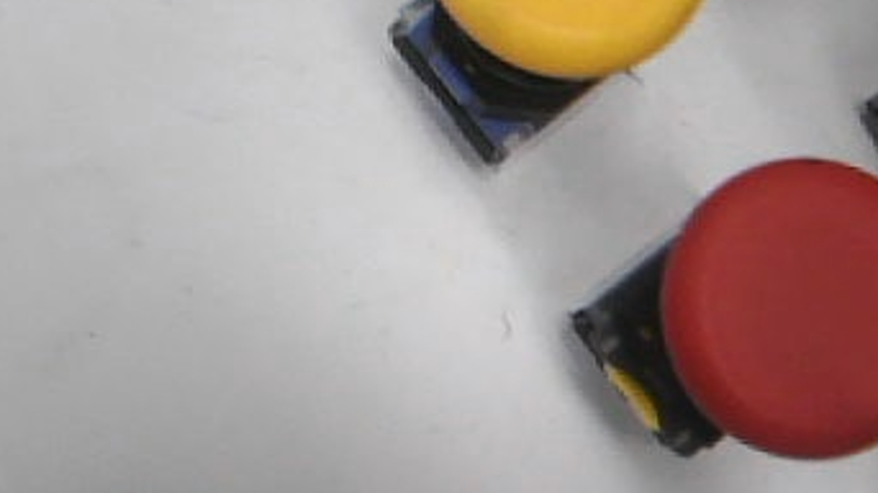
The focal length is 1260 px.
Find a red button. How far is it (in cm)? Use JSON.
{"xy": [804, 294], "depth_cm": 16.0}
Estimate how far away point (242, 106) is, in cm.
22.1
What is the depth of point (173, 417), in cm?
21.5
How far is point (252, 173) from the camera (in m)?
0.22
